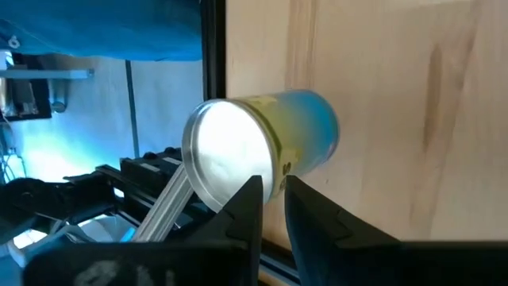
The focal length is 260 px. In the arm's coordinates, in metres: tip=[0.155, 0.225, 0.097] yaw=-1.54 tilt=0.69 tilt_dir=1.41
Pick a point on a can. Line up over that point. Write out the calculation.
Can: pixel (265, 135)
Going straight down, the gripper lands at: (357, 141)
Offset right in the image ≈ -0.013 m
Offset up in the image ≈ 0.018 m
Image right, in the arm's axes = (cos(yaw), sin(yaw)) = (cos(-1.54), sin(-1.54)) = (0.031, -1.000)
Image up, in the arm's axes = (-sin(yaw), cos(yaw)) = (1.000, 0.031)
Move = offset right × image right + offset up × image up = -0.013 × (0.031, -1.000) + 0.018 × (1.000, 0.031) = (0.018, 0.014) m
New position = tip + move = (0.155, 0.225) + (0.018, 0.014) = (0.173, 0.239) m
Length of the move = √(0.018² + 0.014²) = 0.023 m
Lined up before the move (within 0.02 m)? 0.023 ≥ 0.02, so no
